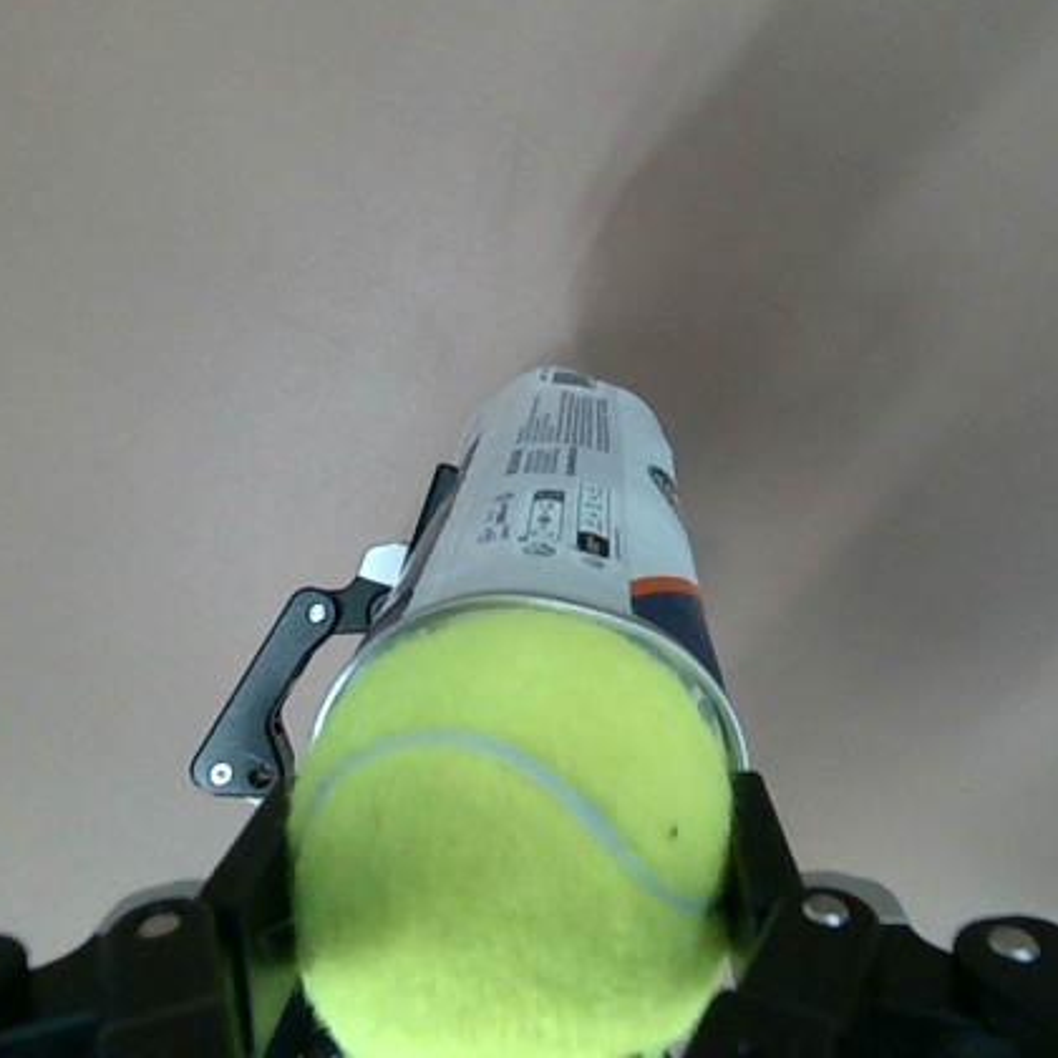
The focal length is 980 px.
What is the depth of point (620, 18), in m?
0.336
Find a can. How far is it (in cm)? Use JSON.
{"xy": [563, 510], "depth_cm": 18.9}
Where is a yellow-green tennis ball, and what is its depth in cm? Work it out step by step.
Pixel: (512, 804)
Edges: (290, 832), (729, 832)
Size in the image = 729 - 290 = 439 px
Physical size ≈ 6.1 cm
Distance from the camera = focal length * physical size / size in the image = 980 * 6.1 / 439 = 13.6 cm
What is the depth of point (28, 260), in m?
0.421
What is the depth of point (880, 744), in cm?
50.5
